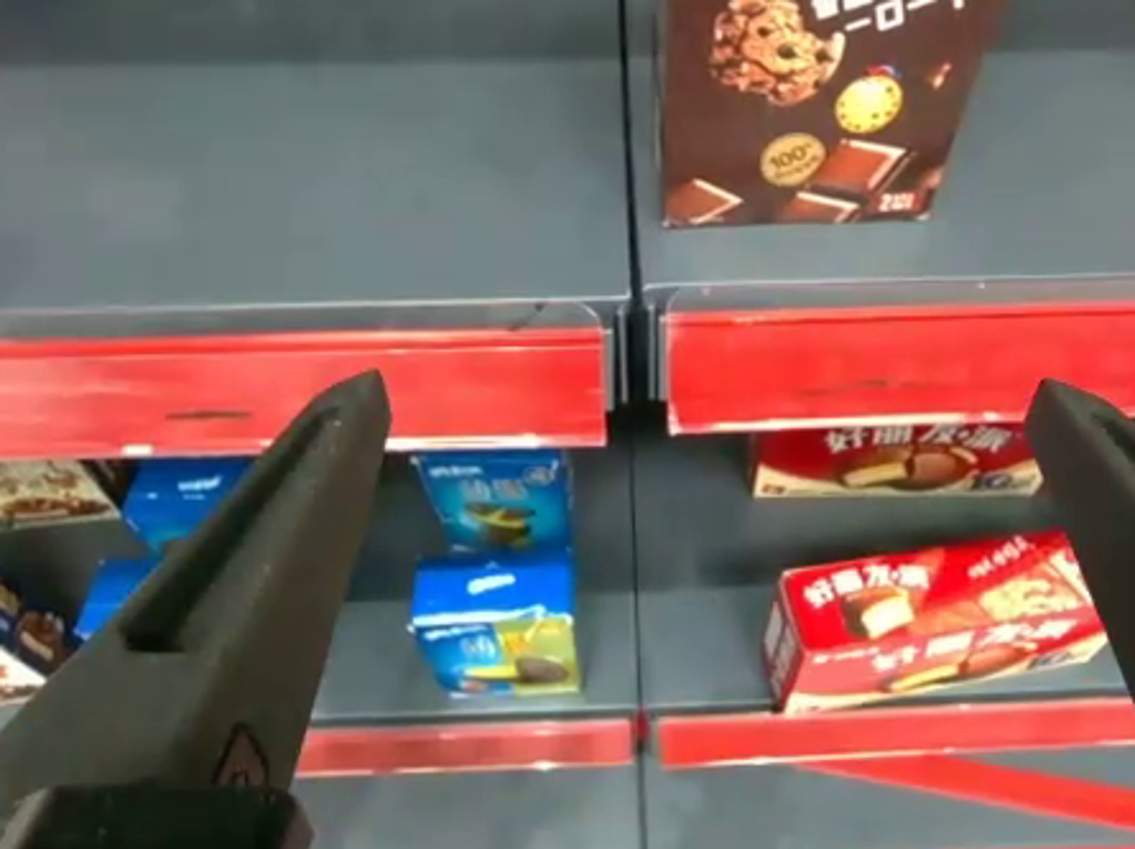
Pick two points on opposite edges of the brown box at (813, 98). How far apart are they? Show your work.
Physical size: about 8.9 cm
Opposite edges: (661, 98), (967, 98)
Apparent size = 967 - 661 = 306 px
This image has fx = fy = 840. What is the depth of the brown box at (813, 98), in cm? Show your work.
Depth = focal length * physical size / apparent size = 840 * 8.9 / 306 = 24.4 cm
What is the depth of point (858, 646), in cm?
51.1
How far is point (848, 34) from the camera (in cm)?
22.3
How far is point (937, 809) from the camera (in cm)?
86.0
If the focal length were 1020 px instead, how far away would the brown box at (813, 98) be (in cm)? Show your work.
Depth = focal length * physical size / apparent size = 1020 * 8.9 / 306 = 29.7 cm
